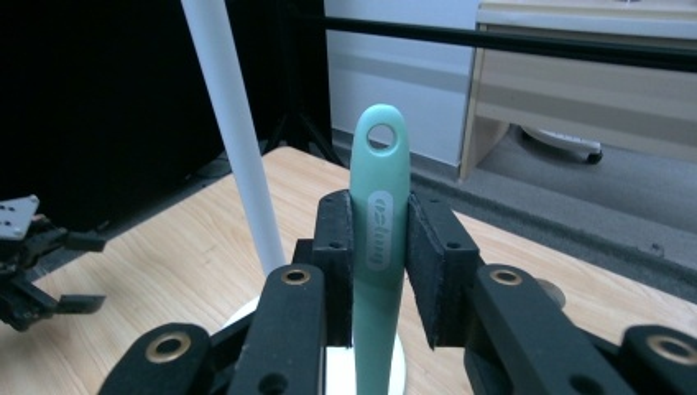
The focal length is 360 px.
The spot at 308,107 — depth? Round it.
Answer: 177 centimetres
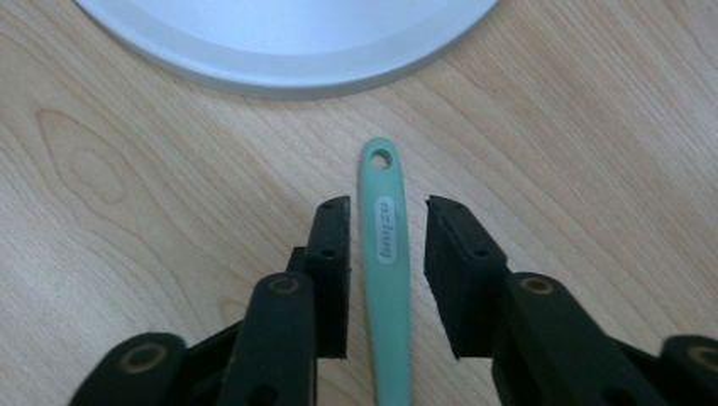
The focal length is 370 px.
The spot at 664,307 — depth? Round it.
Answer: 15 centimetres
